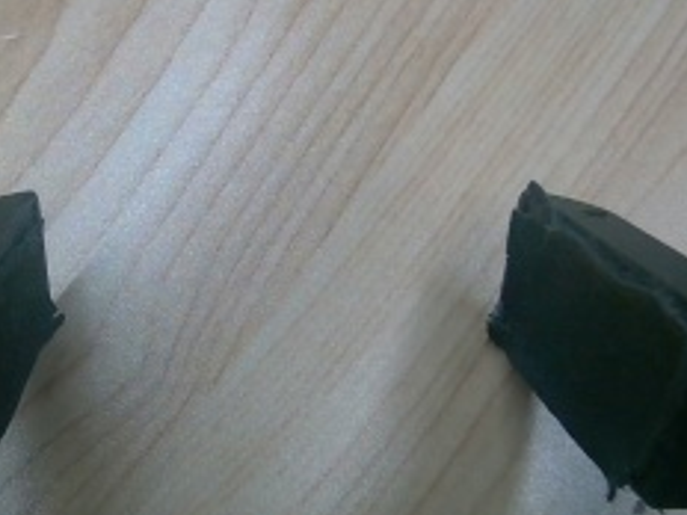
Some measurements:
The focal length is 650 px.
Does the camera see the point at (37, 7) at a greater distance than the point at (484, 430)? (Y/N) Y
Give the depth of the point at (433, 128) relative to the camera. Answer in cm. 12.3
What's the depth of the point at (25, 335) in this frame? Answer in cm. 7.9
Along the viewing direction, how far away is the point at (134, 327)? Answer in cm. 9.8
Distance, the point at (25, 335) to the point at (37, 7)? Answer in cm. 7.8
